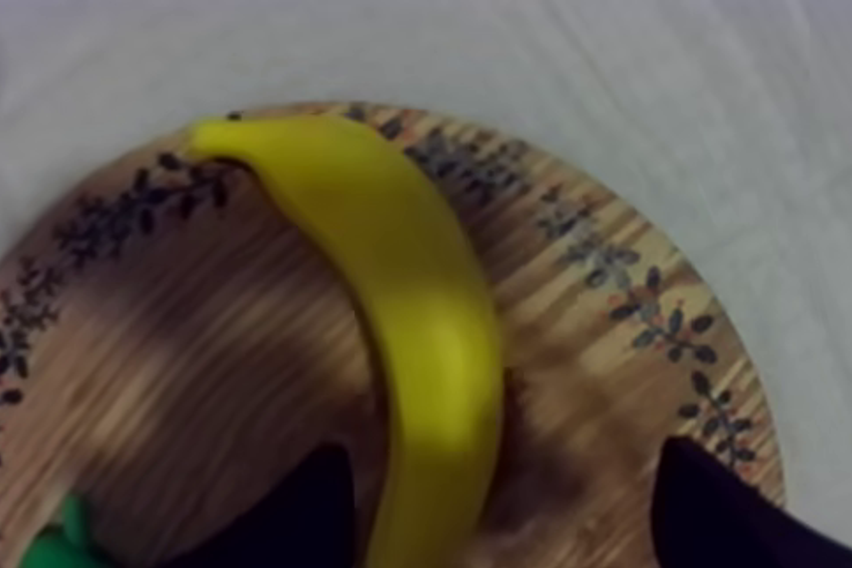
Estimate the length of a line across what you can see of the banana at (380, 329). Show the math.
Physical size: about 14.0 cm
Edge pixels: (299, 117), (463, 542)
Size in the image = sqrt((463 - 299)^2 + (542 - 117)^2) = 456 px
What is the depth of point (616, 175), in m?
0.24
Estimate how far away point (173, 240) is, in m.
0.20
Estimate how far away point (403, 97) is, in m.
0.23
